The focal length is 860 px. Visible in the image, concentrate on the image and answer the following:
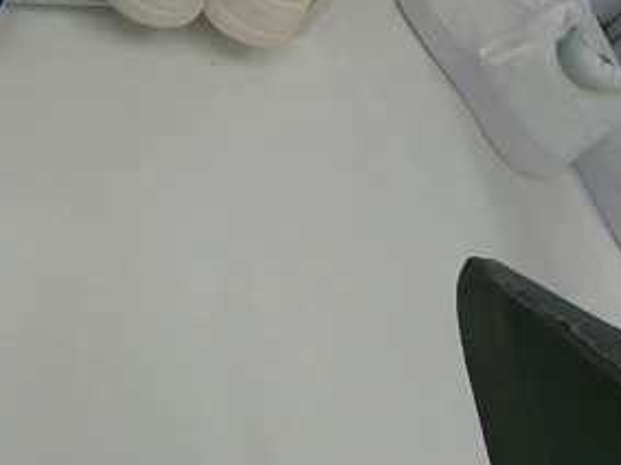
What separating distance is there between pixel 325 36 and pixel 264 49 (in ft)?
0.256

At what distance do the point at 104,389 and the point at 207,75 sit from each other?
264 millimetres

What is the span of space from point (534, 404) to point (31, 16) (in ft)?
1.701

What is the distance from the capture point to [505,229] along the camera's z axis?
741 mm

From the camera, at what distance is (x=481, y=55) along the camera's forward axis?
76.6 cm

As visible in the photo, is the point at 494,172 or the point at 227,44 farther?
the point at 494,172

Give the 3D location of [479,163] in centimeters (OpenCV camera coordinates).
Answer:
(14.5, -6.1, 76.5)

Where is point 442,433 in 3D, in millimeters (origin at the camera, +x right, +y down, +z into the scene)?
(84, 131, 586)

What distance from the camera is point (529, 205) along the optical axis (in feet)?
2.550

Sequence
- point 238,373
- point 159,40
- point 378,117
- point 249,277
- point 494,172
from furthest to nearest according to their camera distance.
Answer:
point 494,172, point 378,117, point 159,40, point 249,277, point 238,373

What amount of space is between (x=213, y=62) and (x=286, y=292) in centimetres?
19.0

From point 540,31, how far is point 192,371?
439 millimetres

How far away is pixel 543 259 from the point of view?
74.7 cm

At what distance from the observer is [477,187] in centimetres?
74.8

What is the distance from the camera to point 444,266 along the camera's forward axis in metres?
0.671

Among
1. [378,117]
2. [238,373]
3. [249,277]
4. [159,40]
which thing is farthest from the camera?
[378,117]

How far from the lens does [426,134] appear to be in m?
0.744

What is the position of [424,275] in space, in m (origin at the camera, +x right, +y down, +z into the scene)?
(0.083, 0.031, 0.654)

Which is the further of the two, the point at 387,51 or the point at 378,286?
the point at 387,51

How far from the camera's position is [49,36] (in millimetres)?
558

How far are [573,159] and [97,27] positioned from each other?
0.438m

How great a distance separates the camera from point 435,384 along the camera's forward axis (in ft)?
1.981

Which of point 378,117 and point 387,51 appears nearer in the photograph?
point 378,117
